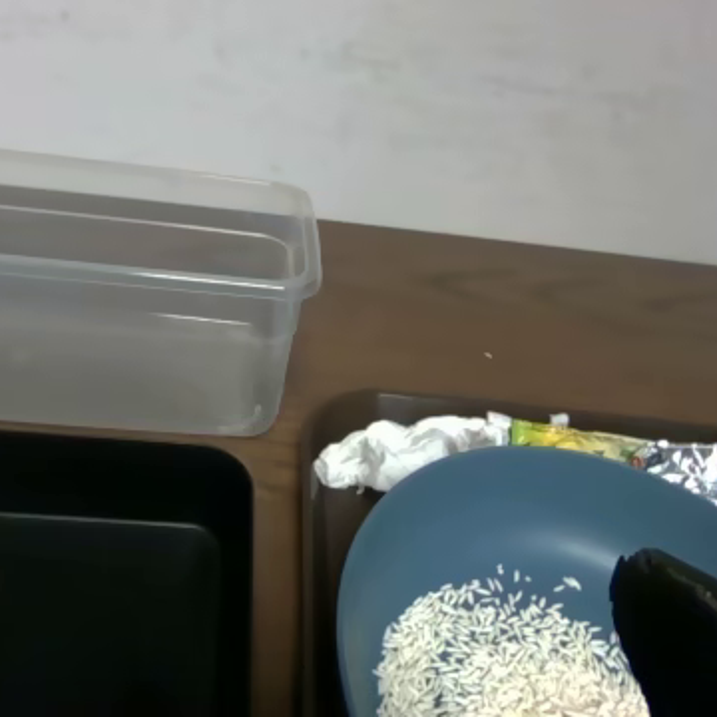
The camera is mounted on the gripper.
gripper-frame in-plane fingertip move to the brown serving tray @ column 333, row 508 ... right 1 cm; down 13 cm
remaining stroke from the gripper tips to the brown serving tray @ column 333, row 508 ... 18 cm
